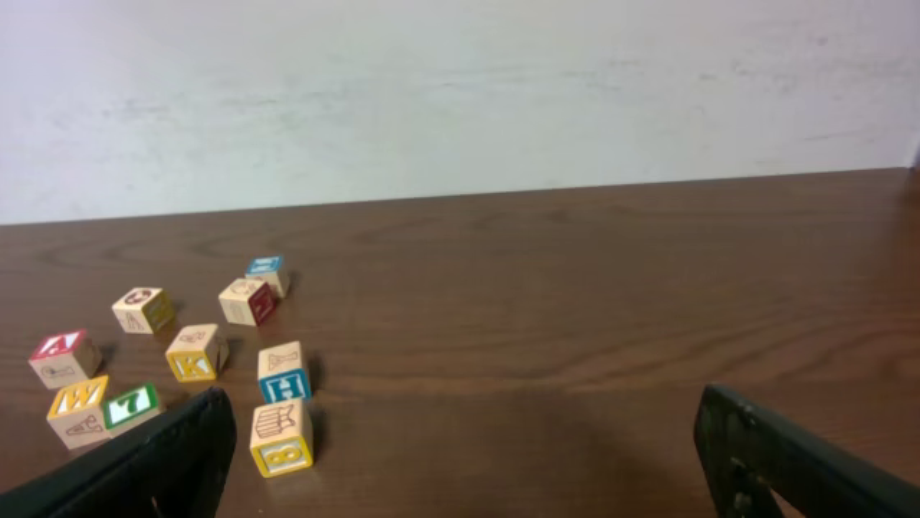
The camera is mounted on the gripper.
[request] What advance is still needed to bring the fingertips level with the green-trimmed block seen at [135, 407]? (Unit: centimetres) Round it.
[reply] About 15 cm
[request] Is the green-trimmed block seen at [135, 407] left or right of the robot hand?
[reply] Left
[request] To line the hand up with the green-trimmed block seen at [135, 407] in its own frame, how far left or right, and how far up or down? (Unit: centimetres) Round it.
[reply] 20 cm to the left / 14 cm down
